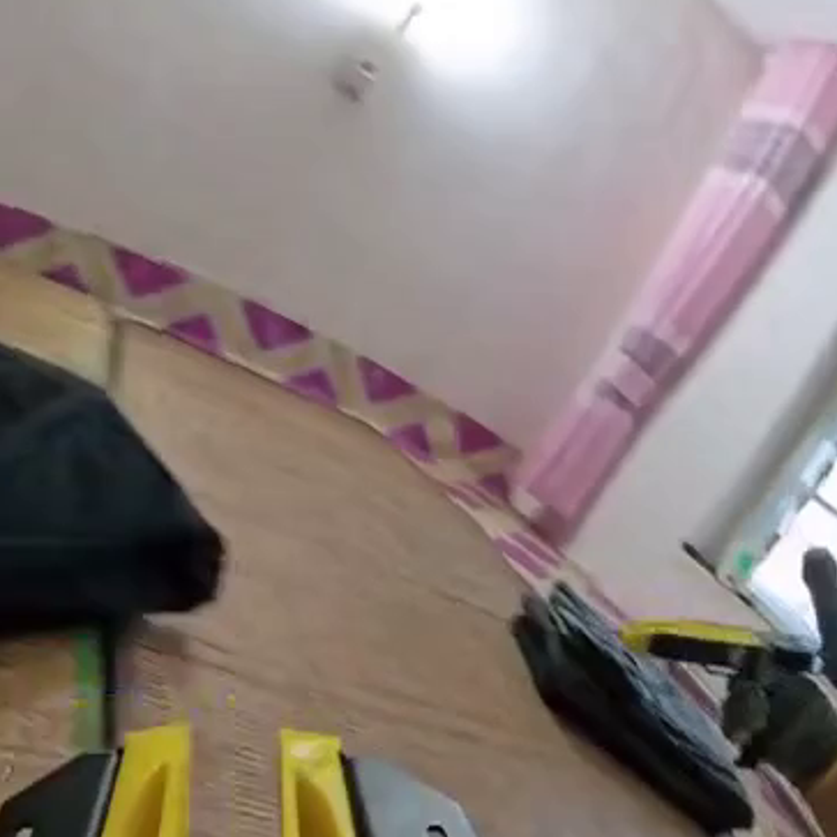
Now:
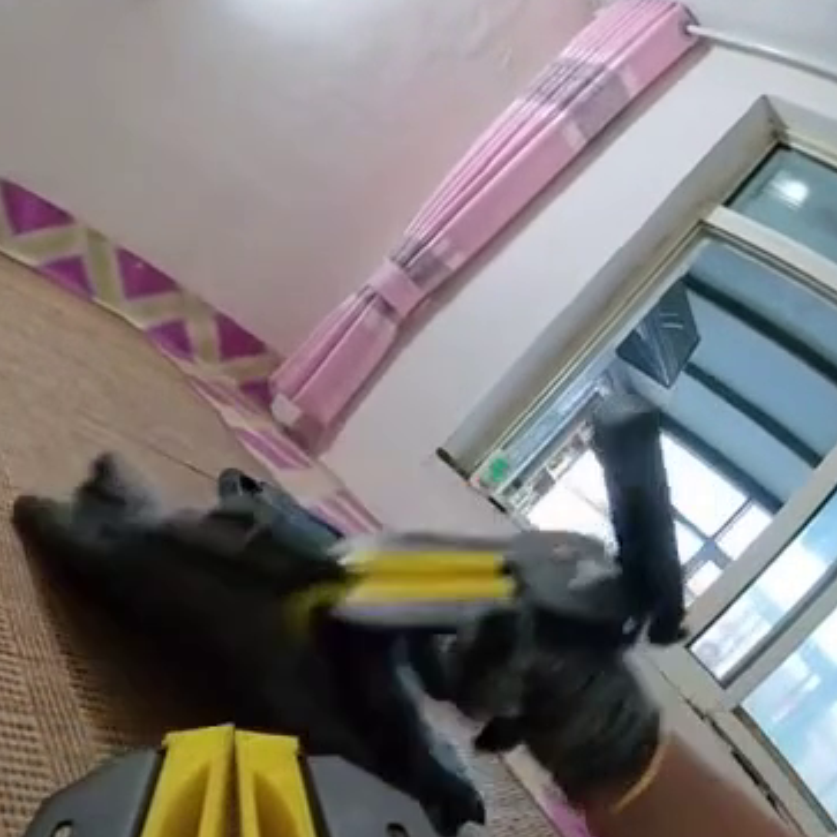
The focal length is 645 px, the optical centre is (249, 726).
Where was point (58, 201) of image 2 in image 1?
[298, 317]
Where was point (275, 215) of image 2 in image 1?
[503, 311]
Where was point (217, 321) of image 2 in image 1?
[455, 420]
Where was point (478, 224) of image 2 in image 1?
[699, 306]
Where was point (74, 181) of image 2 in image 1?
[311, 295]
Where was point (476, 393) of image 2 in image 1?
[715, 482]
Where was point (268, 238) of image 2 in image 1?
[498, 335]
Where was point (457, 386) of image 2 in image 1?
[698, 478]
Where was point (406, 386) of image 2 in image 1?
[646, 478]
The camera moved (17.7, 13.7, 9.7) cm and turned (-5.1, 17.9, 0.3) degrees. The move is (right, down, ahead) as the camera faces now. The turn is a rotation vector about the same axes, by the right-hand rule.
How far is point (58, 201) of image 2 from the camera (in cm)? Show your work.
Match in image 1: (298, 317)
Lens distortion: too large to triangulate
Depth ≈ 149.1 cm
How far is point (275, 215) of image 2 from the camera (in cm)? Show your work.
Match in image 1: (503, 311)
Lens distortion: too large to triangulate
Depth ≈ 174.6 cm
